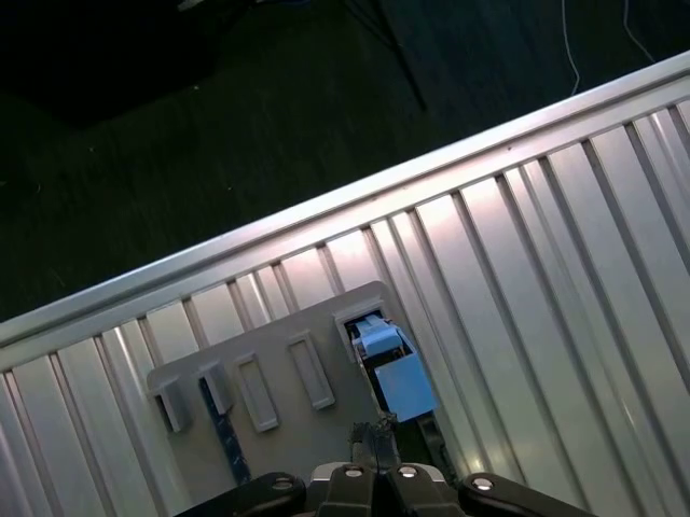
9.2 inches: is the spot at pixel 463,401 farther than that from the camera? Yes or no?
=> Yes.
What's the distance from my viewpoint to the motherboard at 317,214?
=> I'd need a view that shows the motherboard, and this one doesn't.
Give the depth of the table at 561,270 relative to the camera.
=> Somewhere near 13.8 inches.
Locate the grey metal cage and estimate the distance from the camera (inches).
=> No grey metal cage in view, so I can't say.
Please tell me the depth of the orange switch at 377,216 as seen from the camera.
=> I'd need a view that shows the orange switch, and this one doesn't.
